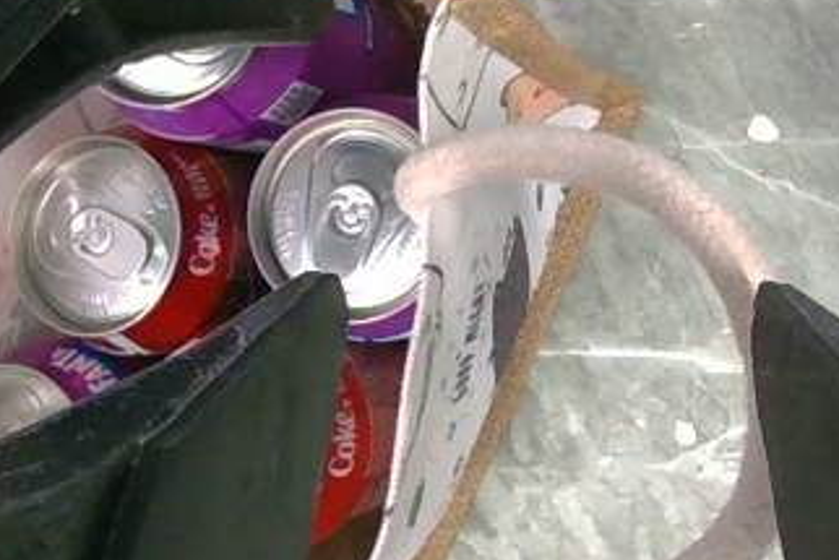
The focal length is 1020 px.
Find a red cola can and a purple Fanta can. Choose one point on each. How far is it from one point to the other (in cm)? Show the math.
Red cola can: at (128, 246), depth ≈ 26.8 cm
Purple Fanta can: at (233, 97), depth ≈ 24.4 cm
Gap in the image plane ≈ 5.1 cm
Depth gap = 26.8 - 24.4 = 2.4 cm
Distance = √(gap in the image plane² + depth gap²) = √(5.1² + 2.4²) = 5.6 cm
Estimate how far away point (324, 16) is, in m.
0.224
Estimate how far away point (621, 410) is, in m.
0.350
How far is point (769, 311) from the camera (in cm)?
14.1
